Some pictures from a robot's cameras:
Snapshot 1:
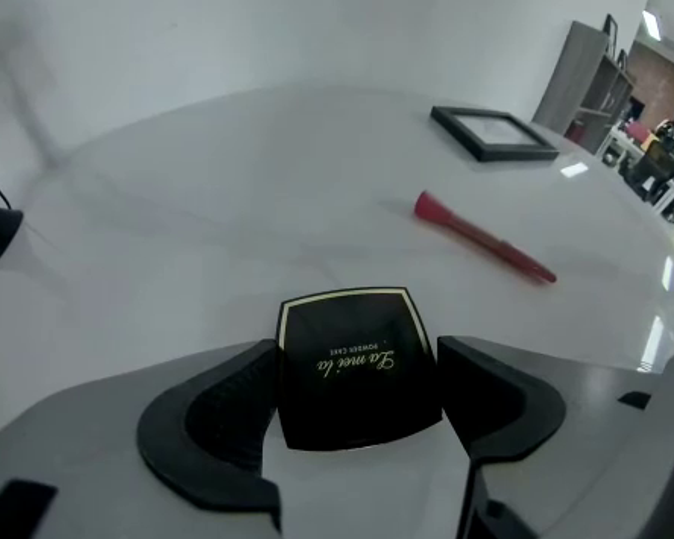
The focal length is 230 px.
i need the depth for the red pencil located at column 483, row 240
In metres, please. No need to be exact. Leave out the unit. 0.14
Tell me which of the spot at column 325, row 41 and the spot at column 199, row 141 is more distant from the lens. spot at column 325, row 41
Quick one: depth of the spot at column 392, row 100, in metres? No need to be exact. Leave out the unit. 0.27
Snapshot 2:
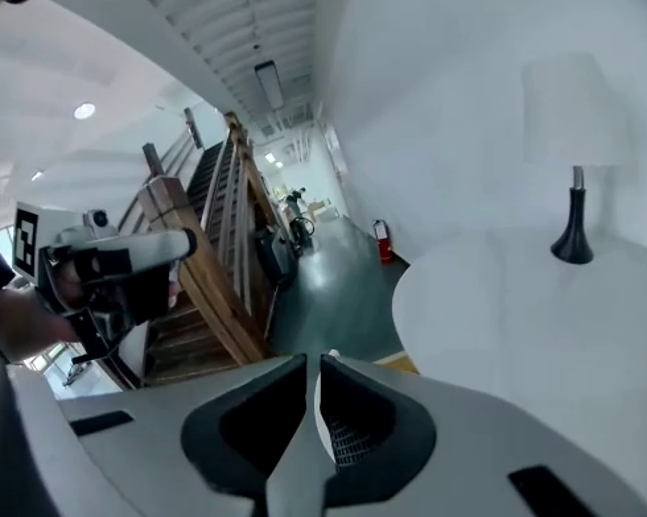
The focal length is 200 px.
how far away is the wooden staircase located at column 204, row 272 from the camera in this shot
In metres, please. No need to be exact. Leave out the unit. 0.82
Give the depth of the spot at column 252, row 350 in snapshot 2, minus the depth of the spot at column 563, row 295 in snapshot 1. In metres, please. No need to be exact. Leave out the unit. 0.90
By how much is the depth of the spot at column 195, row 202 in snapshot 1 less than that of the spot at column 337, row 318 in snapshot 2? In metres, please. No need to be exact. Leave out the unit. 1.44
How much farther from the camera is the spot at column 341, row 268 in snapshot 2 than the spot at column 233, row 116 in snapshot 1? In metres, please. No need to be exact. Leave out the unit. 2.13
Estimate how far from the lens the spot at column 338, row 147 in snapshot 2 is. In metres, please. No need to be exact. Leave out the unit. 2.58
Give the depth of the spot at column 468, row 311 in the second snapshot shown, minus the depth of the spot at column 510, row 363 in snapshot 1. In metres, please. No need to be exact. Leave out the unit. 0.21
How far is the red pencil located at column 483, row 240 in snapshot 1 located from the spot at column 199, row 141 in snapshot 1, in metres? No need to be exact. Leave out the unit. 0.30
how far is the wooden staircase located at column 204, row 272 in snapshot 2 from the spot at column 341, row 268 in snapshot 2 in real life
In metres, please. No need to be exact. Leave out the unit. 1.73
